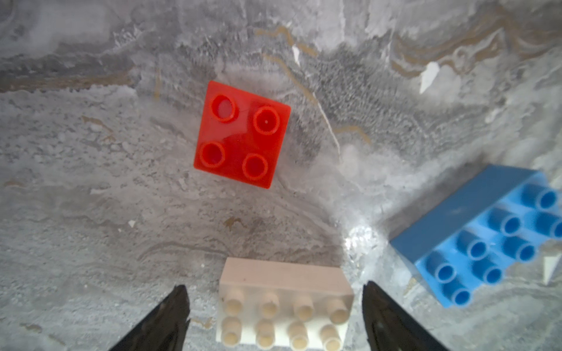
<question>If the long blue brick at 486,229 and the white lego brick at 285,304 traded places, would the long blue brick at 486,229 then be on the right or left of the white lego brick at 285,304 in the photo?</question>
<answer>Left.</answer>
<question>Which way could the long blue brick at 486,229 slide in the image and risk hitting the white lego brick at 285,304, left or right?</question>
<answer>Left.</answer>
